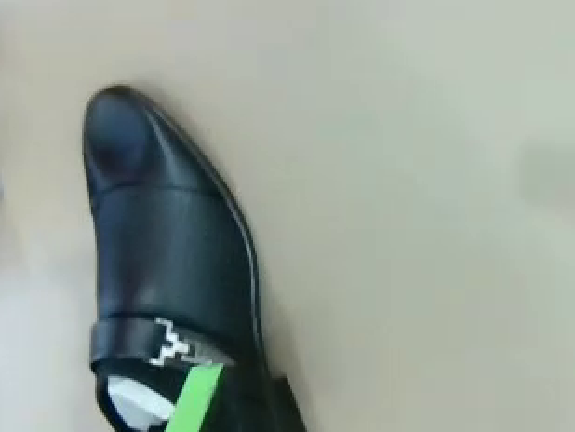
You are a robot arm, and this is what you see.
what depth is pixel (x=23, y=276) at
(in m)
0.522 m

What is the distance between the camera and pixel (x=187, y=175)? (in m)
0.378 m

Checking: how far is pixel (x=337, y=334) from my camera right now? (in m)
0.381 m

